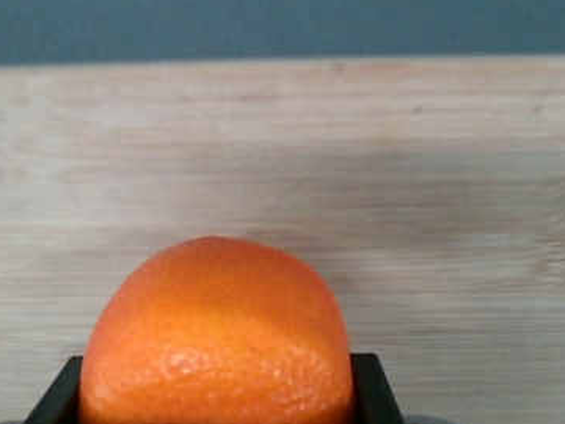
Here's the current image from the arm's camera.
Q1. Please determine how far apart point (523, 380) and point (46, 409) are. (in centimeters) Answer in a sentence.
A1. Measured in 3D, the distance from point (523, 380) to point (46, 409) is 15.2 cm.

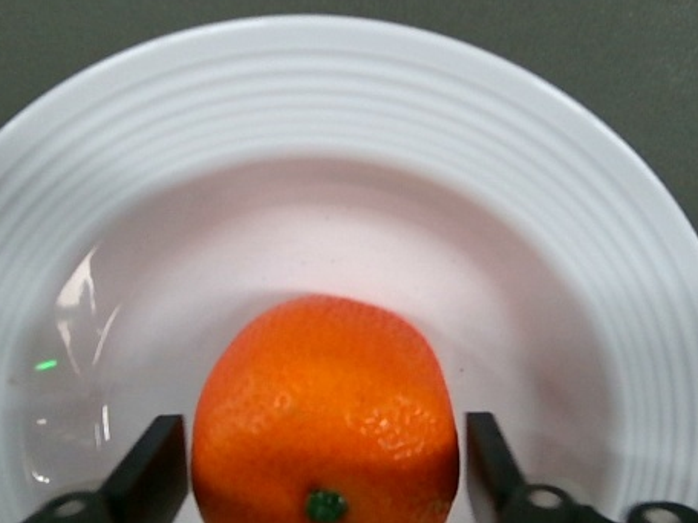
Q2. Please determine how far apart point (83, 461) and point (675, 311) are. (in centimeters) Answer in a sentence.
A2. Measured in 3D, the distance from point (83, 461) to point (675, 311) is 16.7 cm.

